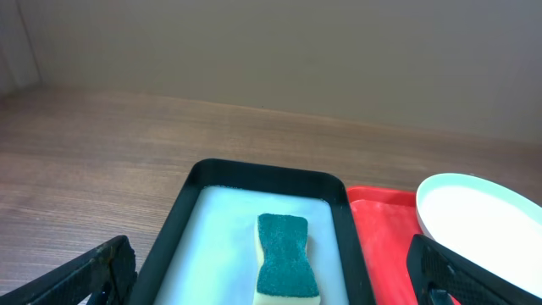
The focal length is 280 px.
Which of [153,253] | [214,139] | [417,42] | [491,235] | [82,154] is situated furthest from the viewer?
[417,42]

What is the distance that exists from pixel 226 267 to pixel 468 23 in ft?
1.915

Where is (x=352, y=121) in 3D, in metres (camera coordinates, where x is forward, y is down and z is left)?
(0.608, -0.070, -0.179)

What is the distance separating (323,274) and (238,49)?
17.49 inches

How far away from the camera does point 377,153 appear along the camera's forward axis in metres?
0.497

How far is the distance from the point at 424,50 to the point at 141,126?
0.551m

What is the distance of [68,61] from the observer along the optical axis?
1.892ft

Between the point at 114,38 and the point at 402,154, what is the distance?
23.81 inches

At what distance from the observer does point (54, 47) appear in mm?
562

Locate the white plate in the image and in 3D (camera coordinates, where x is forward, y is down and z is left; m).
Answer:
[478,220], at (0.363, 0.090, -0.277)

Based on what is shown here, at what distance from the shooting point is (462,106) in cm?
58.7

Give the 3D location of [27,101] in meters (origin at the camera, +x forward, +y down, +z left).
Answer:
(0.518, -0.099, 0.465)

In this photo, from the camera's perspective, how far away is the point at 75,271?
0.069 metres

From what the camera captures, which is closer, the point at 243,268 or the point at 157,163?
the point at 243,268

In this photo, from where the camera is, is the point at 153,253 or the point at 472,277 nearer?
the point at 472,277

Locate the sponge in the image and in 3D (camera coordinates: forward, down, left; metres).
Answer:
(285, 267), at (0.242, 0.100, -0.013)

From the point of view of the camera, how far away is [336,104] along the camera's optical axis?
599mm

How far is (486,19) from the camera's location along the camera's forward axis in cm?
49.4

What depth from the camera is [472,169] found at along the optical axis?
0.490 metres
